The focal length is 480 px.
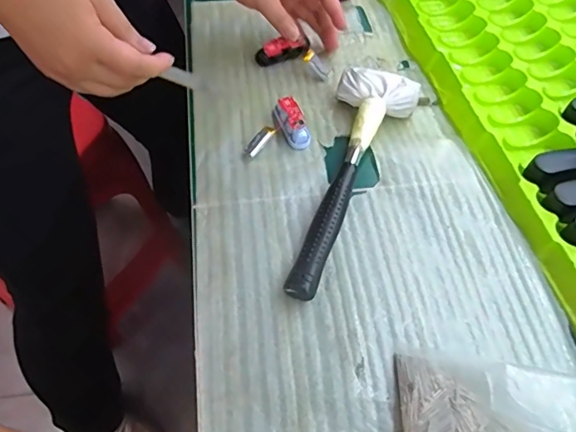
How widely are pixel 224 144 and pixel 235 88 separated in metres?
0.08

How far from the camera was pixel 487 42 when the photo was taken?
1.781 ft

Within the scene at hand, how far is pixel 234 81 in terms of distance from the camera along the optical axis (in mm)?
524

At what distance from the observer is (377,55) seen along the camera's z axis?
55.1 cm

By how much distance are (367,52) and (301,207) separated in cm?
23.1

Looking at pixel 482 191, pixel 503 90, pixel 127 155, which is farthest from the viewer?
pixel 127 155

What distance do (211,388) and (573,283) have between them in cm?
27.9

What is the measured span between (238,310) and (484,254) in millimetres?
205

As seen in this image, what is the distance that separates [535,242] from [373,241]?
12.8 cm

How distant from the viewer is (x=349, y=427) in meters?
0.33

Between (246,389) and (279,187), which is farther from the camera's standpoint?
(279,187)

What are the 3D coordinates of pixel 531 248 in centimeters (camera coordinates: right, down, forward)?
(19.9, 2.7, 40.3)

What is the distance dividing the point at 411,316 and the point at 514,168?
163mm

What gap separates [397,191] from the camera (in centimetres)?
44.1

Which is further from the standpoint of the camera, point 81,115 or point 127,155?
point 127,155

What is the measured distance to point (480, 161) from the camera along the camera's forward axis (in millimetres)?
457

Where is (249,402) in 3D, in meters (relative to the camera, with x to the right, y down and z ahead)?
(-0.027, 0.129, 0.334)

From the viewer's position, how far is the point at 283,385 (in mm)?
338

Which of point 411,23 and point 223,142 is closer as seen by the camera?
point 223,142

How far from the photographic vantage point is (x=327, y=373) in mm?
344

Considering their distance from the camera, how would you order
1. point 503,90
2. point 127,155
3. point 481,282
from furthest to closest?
point 127,155
point 503,90
point 481,282

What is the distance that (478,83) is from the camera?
52.3 cm

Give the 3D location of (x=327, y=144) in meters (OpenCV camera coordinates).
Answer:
(0.037, -0.068, 0.466)
